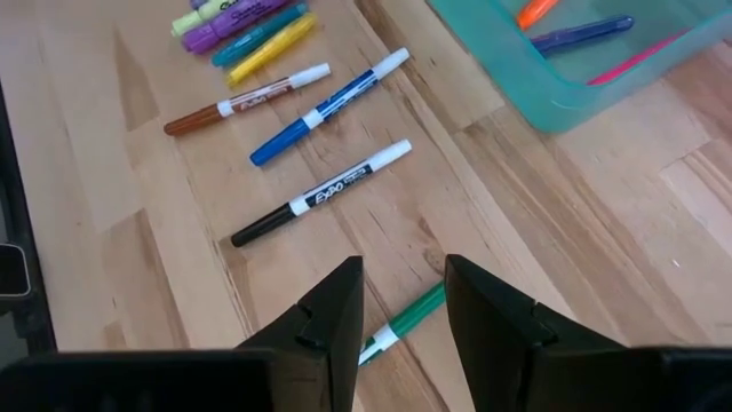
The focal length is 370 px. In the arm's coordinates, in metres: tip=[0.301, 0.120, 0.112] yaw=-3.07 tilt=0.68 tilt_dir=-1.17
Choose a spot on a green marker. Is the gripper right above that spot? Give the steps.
Green marker: at (408, 317)
Going straight down, the gripper lands at: (442, 291)
Offset right in the picture ≈ -0.019 m
Offset up in the picture ≈ -0.015 m
Picture right, in the arm's axes = (cos(yaw), sin(yaw)) = (cos(-3.07), sin(-3.07)) = (-0.997, -0.072)
Picture up, in the arm's axes = (-sin(yaw), cos(yaw)) = (0.072, -0.997)
Move = offset right × picture right + offset up × picture up = -0.019 × (-0.997, -0.072) + (-0.015) × (0.072, -0.997) = (0.018, 0.016) m
Target = tip + move = (0.301, 0.120) + (0.018, 0.016) = (0.319, 0.136) m
Distance to move = √(0.018² + 0.016²) = 0.024 m
Lined up (within 0.02 m)? 0.024 ≥ 0.02, so no
